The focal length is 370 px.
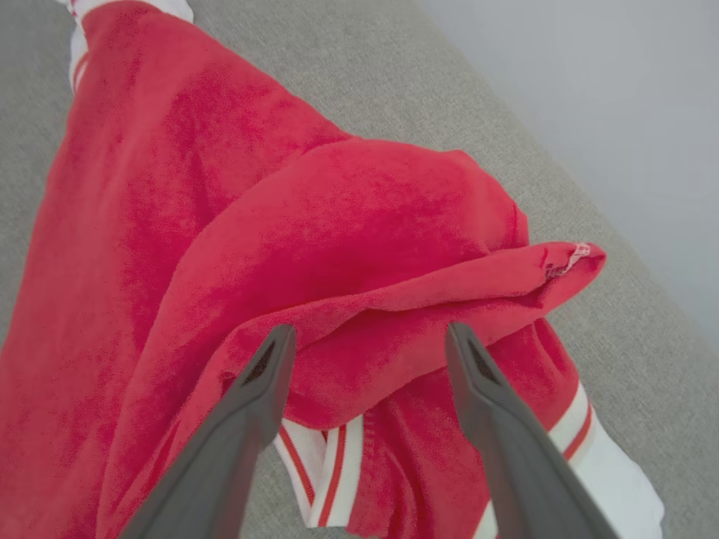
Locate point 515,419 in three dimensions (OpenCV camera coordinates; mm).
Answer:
(31, 30, 73)

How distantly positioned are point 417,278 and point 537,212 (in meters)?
0.138

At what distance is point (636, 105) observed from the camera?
0.317 metres

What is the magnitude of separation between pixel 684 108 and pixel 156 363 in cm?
40.9

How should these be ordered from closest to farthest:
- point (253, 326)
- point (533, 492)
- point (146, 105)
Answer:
1. point (533, 492)
2. point (253, 326)
3. point (146, 105)

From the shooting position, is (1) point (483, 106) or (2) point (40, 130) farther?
(1) point (483, 106)

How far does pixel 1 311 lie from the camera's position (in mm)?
177

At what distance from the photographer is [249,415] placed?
7.7cm

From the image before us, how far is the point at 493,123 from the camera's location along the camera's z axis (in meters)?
0.261

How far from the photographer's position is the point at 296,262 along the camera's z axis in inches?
5.96

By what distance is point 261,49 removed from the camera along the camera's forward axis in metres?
0.241

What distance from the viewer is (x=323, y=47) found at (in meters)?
0.253

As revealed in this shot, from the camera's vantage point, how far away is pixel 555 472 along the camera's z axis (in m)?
0.062

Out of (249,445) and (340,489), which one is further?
(340,489)

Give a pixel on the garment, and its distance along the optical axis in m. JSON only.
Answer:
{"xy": [258, 224], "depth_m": 0.148}

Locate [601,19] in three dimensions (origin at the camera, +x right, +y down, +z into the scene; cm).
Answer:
(20.2, -21.0, 29.9)

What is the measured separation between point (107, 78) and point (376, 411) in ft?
0.669

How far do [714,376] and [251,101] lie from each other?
33.0 centimetres
